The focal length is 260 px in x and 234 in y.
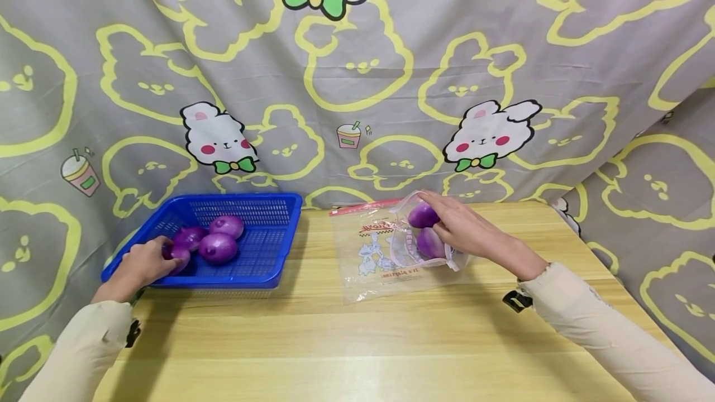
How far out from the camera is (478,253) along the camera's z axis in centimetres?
38.2

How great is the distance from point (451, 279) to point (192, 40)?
2.181 ft

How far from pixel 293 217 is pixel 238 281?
0.18m

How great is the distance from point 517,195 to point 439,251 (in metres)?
0.34

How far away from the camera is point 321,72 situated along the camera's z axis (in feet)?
1.57

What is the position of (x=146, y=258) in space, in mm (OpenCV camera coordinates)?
(-366, 108, 449)

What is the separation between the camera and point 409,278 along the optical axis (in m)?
0.56

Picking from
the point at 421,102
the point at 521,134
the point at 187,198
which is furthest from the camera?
the point at 187,198

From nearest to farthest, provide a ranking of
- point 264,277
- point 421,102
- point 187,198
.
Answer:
point 264,277 → point 421,102 → point 187,198

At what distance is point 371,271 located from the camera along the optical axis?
57.6cm

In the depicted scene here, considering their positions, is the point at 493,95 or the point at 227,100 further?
the point at 493,95

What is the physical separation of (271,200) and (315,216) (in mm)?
129

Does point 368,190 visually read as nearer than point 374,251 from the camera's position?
No

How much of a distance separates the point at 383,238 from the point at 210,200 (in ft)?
1.49

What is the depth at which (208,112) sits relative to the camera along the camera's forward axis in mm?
531

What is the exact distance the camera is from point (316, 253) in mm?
624

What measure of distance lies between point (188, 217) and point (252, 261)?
0.750ft

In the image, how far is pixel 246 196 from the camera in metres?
0.66

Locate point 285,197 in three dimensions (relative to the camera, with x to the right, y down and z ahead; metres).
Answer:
(-0.180, -0.012, 0.647)

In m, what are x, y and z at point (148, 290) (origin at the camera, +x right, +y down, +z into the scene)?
(-0.458, 0.216, 0.570)

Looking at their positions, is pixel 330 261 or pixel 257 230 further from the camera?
pixel 257 230

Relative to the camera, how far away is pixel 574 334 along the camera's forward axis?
0.31 metres

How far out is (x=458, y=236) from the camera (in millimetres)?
395
